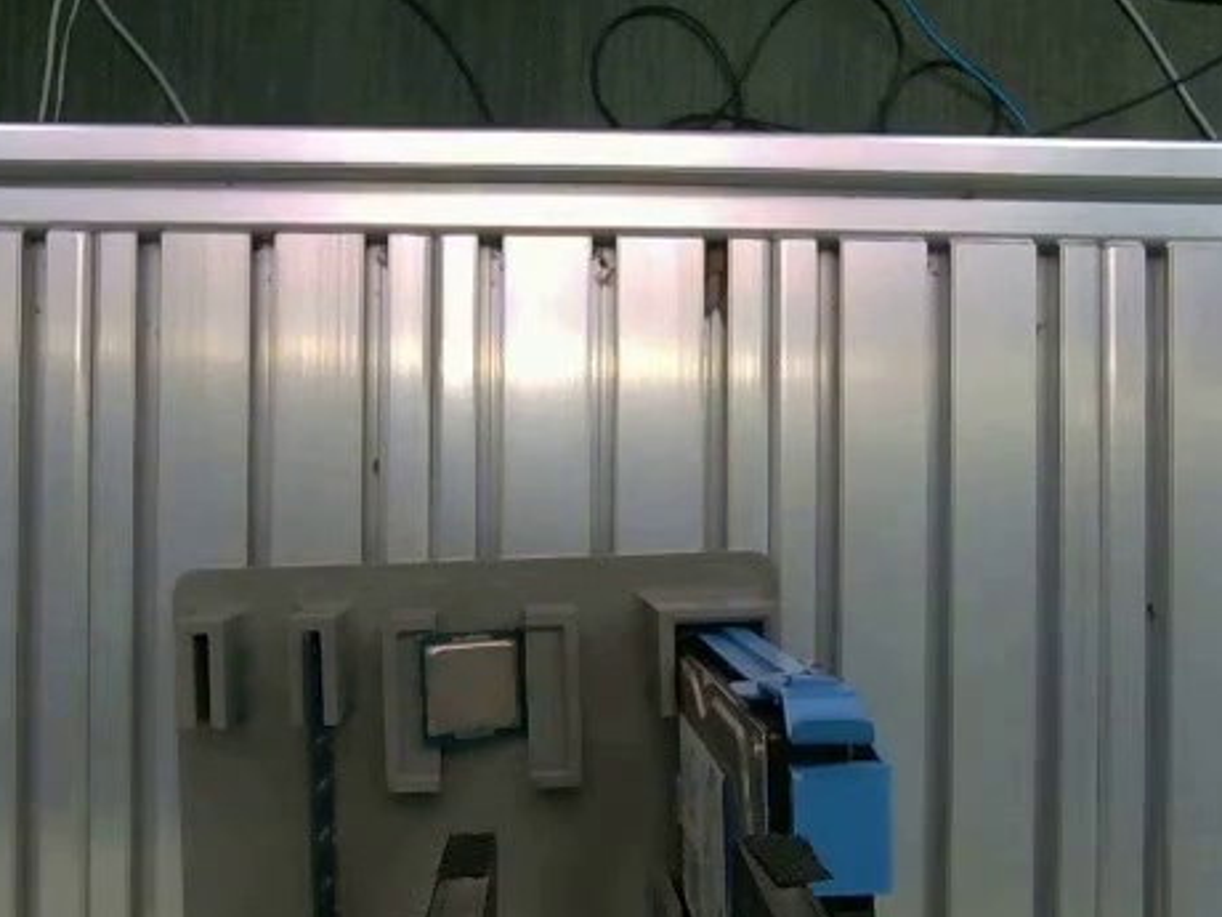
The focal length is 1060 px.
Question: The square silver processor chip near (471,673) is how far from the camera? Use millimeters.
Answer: 352

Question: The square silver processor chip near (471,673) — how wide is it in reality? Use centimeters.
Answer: 3.2

